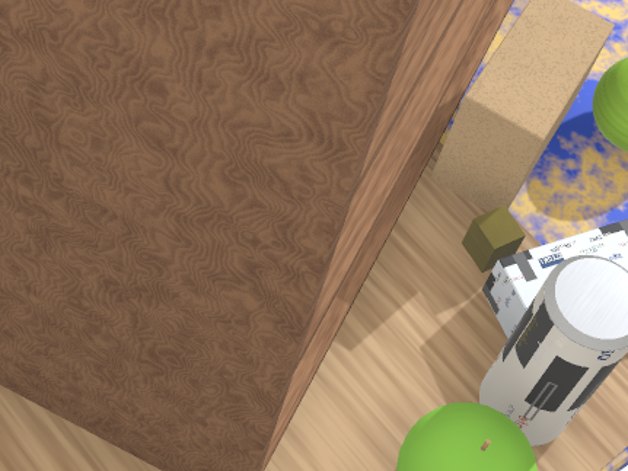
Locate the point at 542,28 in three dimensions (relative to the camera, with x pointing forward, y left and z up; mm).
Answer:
(805, -138, 125)

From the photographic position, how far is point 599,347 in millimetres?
651

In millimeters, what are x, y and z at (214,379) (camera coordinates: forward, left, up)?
(602, 45, -65)

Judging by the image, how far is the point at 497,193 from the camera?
2.692 feet

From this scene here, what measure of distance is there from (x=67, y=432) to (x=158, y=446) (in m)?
0.059

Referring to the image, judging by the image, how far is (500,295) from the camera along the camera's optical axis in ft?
2.589

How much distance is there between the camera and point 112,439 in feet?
2.362

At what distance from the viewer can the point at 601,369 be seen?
0.673 metres

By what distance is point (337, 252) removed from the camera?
620 mm

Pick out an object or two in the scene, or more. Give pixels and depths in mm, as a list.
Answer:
- box (520, 99): 774 mm
- block (493, 238): 796 mm
- can (566, 346): 659 mm

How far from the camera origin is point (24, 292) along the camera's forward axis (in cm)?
62.2

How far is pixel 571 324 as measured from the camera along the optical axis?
0.652 m

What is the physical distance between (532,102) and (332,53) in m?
0.404

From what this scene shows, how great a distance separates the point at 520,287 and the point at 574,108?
18.0cm
